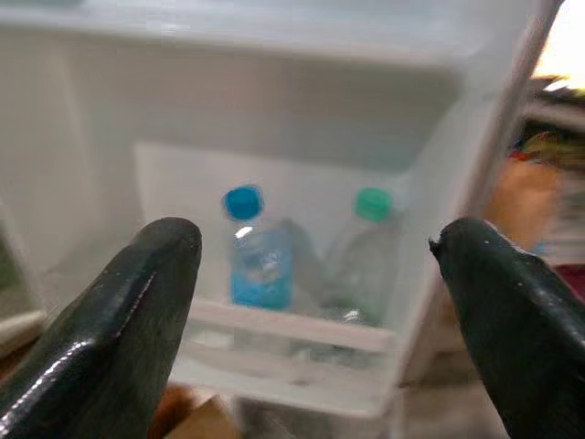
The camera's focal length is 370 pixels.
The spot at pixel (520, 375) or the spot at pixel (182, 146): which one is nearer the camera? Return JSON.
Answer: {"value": "spot at pixel (520, 375)"}
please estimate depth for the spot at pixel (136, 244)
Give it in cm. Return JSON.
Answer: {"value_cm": 7.8}
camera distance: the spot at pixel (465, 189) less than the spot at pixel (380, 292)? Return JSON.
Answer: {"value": true}
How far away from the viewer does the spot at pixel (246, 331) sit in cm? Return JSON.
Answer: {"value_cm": 31.5}
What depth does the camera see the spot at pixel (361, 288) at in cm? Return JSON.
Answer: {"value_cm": 32.9}
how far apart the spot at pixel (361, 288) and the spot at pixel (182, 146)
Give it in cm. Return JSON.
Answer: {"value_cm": 20.3}
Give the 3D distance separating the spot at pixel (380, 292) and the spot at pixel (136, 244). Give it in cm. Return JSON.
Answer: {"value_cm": 27.5}
